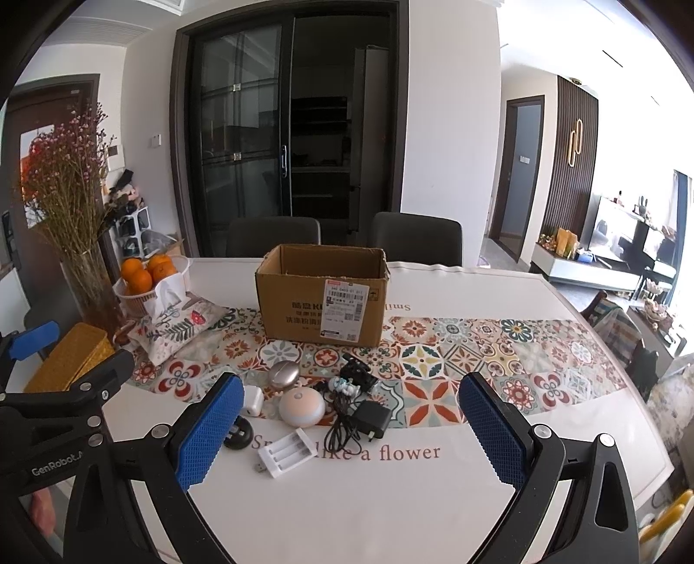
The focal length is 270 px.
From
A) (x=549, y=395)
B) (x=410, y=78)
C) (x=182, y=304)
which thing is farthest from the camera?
(x=410, y=78)

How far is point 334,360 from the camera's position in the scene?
0.500 m

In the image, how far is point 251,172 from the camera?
158.1 centimetres

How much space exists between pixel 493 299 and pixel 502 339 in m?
0.189

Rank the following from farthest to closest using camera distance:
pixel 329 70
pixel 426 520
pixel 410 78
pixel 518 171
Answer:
pixel 518 171
pixel 329 70
pixel 410 78
pixel 426 520

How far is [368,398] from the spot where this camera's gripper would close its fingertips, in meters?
0.323

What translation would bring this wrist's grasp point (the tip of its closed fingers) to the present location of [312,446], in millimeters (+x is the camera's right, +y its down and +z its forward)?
(-55, 172, 206)

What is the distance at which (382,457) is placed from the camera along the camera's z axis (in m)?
0.332

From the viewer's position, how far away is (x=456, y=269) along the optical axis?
0.856 meters

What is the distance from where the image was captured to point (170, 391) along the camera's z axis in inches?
15.62

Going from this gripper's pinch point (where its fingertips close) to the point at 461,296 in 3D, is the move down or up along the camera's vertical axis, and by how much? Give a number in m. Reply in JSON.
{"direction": "up", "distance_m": 0.043}

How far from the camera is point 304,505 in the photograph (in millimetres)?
267

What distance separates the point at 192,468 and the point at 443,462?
14.45 inches

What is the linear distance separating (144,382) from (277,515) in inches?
14.69

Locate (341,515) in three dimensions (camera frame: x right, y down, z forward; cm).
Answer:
(-1.2, 27.4, 25.8)

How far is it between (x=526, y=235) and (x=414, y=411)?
10.220 feet

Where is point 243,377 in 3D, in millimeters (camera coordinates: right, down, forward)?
(-198, 145, 449)

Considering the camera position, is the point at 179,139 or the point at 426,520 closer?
the point at 426,520

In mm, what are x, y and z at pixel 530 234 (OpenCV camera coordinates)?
(2080, -746, 2533)

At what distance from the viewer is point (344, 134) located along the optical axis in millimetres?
1571

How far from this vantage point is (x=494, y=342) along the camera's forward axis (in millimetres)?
542

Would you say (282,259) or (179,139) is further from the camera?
(179,139)

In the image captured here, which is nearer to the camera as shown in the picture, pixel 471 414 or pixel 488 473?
pixel 471 414

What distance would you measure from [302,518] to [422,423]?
23.2 centimetres

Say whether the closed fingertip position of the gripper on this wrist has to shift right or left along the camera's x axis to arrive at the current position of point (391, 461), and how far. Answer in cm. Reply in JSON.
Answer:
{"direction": "right", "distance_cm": 5.6}

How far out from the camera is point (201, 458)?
6.8 cm

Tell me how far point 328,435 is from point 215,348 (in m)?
0.307
